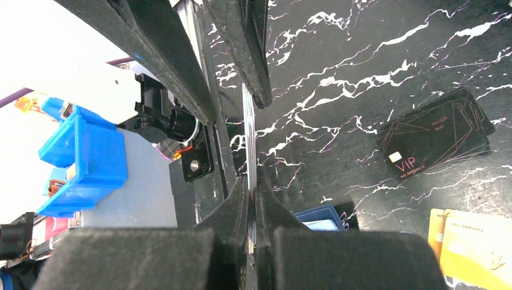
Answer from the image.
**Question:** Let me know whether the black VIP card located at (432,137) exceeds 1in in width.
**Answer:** yes

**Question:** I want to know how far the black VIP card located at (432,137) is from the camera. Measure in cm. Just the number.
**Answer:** 27.3

